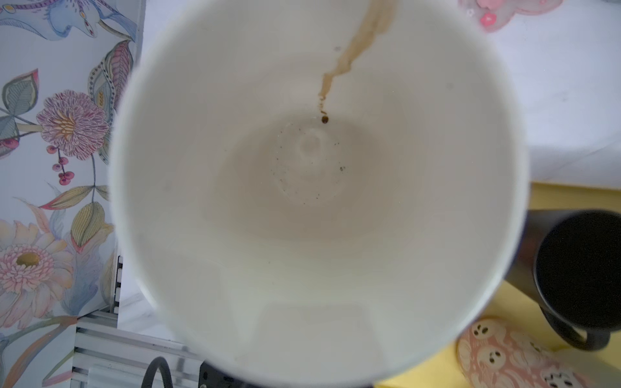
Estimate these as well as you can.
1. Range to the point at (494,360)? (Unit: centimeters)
21.7
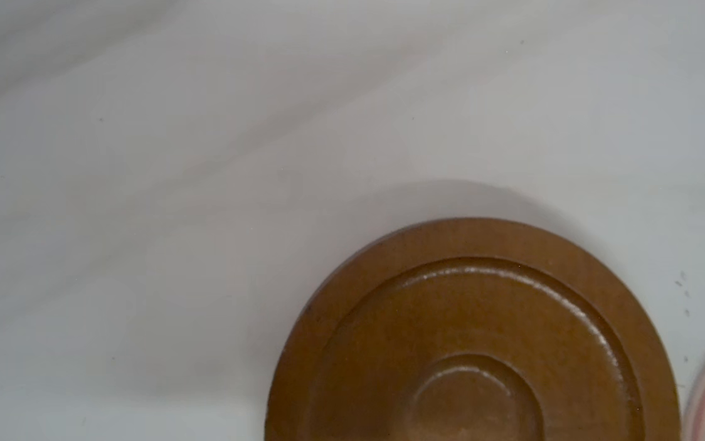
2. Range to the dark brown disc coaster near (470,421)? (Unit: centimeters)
11.3
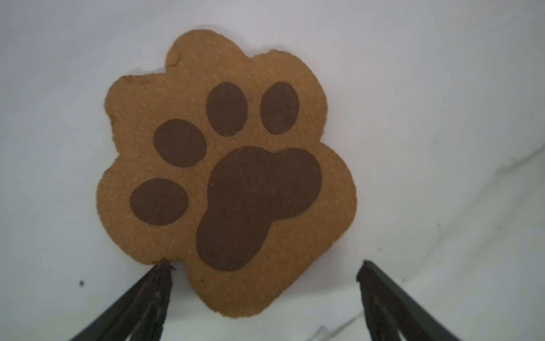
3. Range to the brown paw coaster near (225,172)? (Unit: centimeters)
9.9
